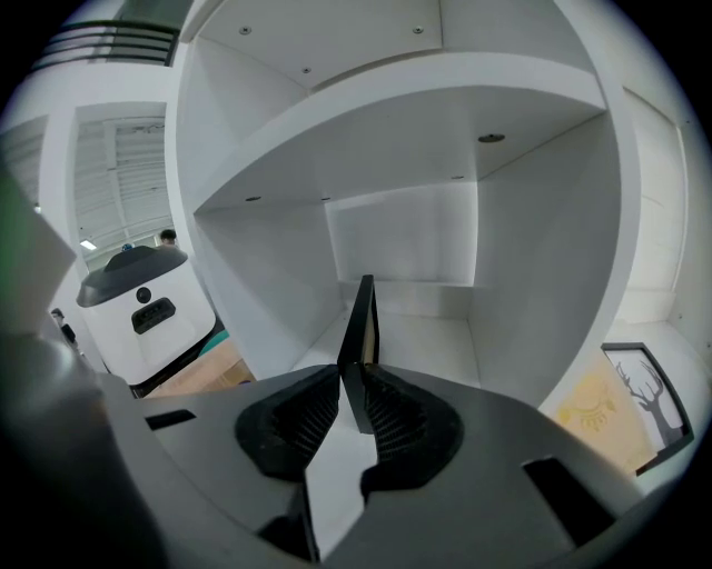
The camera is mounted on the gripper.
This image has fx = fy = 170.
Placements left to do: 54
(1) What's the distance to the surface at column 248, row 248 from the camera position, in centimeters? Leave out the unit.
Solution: 17.0
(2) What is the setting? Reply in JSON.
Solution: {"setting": "indoors, in front of a white shelving unit"}
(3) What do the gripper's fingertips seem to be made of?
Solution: They seem to be made of black rubber or soft plastic.
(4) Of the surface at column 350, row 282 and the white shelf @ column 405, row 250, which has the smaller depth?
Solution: white shelf @ column 405, row 250
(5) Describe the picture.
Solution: A gripper holds a thin, dark-edged object in front of an open white shelving unit, with a white and dark grey machine to the left and a framed deer picture to the right.
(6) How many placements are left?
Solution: 54 placements
